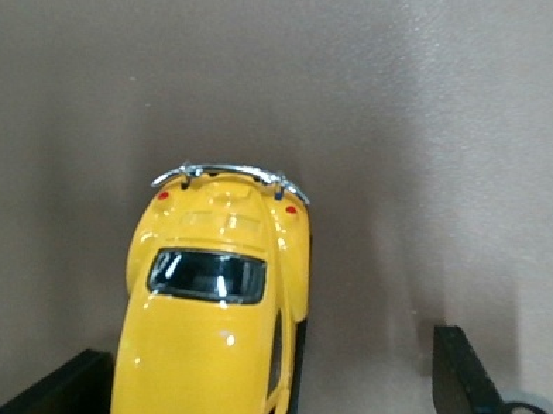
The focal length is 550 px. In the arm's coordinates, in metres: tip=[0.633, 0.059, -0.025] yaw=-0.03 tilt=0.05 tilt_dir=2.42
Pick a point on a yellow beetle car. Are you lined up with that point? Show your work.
Yellow beetle car: at (210, 349)
Where the gripper would land: (273, 336)
Error right in the image ~ -0.008 m
Error up in the image ~ 0.020 m, ignoring height (the point only appears below the landing spot because of the viewpoint)
Image right, in the arm's axes = (cos(yaw), sin(yaw)) = (cos(-0.03), sin(-0.03)) = (1.000, -0.030)
Image up, in the arm's axes = (-sin(yaw), cos(yaw)) = (0.030, 1.000)
Move = error right * image right + error up * image up = -0.008 * (1.000, -0.030) + 0.020 * (0.030, 1.000) = (-0.007, 0.020) m
Target = tip + move = (0.633, 0.059) + (-0.007, 0.020) = (0.626, 0.079) m
Length of the move = sqrt((-0.007)**2 + 0.020**2) = 0.021 m
Lined up (within 0.02 m)? 0.021 >= 0.02, so no
